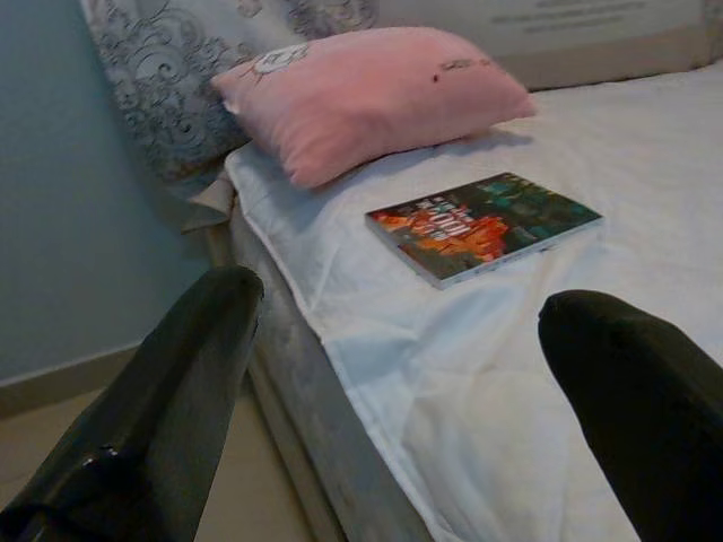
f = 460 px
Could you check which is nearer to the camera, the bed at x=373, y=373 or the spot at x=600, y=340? spot at x=600, y=340
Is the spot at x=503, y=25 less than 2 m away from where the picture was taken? yes
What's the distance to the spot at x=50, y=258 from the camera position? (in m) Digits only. 0.877
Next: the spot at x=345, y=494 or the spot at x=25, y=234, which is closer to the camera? spot at x=345, y=494
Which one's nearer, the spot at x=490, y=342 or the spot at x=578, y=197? spot at x=490, y=342
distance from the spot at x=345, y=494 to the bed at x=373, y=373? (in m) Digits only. 0.156
